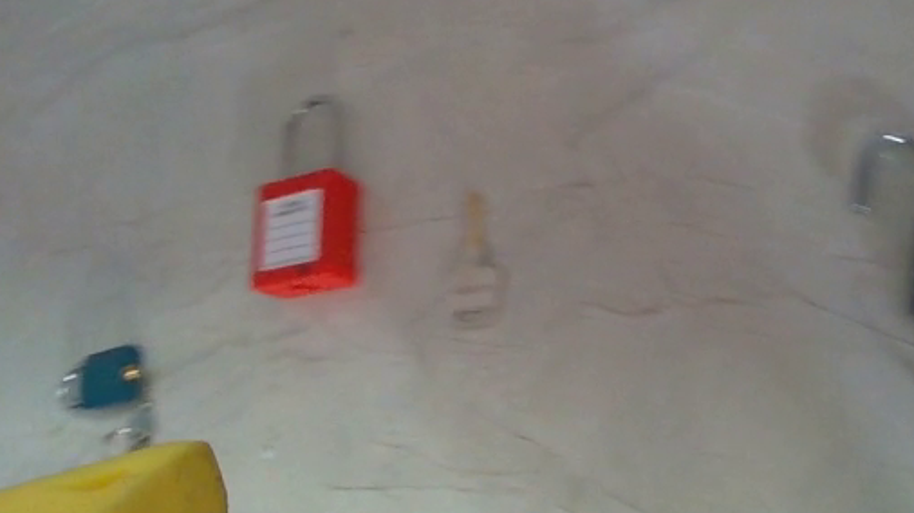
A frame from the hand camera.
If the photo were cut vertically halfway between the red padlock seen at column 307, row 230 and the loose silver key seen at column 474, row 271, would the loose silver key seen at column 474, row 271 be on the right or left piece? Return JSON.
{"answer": "right"}

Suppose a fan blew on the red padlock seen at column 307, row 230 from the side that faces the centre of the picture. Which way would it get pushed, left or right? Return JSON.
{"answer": "left"}

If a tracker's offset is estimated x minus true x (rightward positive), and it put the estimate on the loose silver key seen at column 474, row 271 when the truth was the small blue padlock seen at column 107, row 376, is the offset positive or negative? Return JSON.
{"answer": "positive"}

